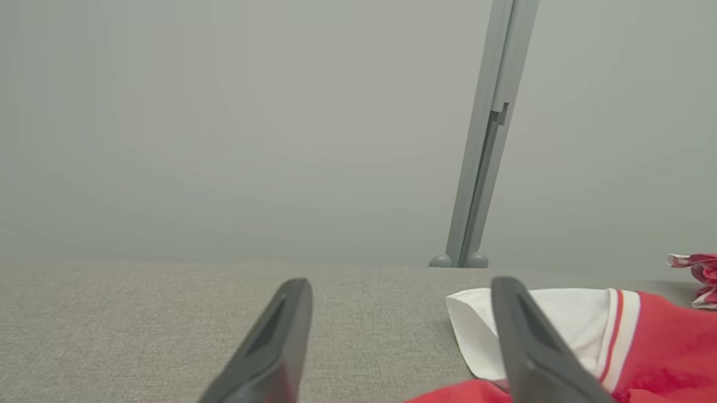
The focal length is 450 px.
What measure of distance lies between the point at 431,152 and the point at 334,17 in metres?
0.230

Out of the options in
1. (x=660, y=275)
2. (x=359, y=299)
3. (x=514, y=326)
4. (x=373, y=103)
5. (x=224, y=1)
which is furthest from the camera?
(x=660, y=275)

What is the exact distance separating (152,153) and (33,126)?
5.57 inches

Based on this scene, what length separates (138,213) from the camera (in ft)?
2.249

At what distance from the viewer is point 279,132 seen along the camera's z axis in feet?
2.208

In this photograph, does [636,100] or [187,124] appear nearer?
[187,124]

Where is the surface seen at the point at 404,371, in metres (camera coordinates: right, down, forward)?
(0.030, 0.113, 0.290)

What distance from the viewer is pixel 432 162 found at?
2.347 feet

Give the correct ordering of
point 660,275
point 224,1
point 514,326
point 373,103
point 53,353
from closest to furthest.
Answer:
1. point 514,326
2. point 53,353
3. point 224,1
4. point 373,103
5. point 660,275

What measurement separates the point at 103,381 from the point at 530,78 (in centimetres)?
66.6

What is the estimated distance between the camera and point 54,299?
0.360 meters

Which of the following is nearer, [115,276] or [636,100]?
[115,276]

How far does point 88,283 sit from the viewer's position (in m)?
0.389

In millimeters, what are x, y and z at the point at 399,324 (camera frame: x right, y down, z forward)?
(32, 96, 344)

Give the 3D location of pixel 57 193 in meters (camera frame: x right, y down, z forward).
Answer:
(-0.406, -0.008, 0.662)

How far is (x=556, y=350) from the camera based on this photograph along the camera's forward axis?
0.076m

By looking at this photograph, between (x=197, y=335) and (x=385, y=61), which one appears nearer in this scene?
(x=197, y=335)

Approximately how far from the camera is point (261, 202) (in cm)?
70.4

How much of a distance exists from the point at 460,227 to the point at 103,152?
534 millimetres

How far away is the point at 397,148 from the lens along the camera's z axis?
70.0 cm

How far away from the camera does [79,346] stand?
0.995 feet

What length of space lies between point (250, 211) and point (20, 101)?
0.307 metres

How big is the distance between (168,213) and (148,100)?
15.7 cm
